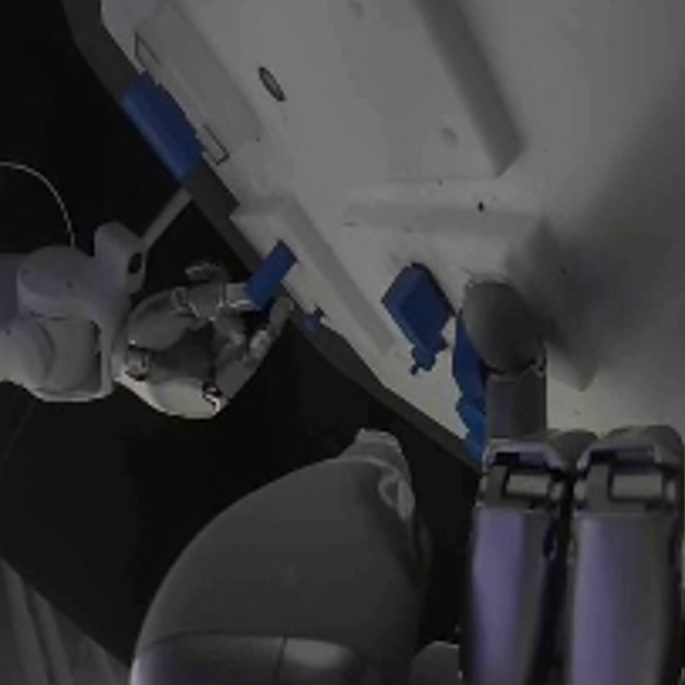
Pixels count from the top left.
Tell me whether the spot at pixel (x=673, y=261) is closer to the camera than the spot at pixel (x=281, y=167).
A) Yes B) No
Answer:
A
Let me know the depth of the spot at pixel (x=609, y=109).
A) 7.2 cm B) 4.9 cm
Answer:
A
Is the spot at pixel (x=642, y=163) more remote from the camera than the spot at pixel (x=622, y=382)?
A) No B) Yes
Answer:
A
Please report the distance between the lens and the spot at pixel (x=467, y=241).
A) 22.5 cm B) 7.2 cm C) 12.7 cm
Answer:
C
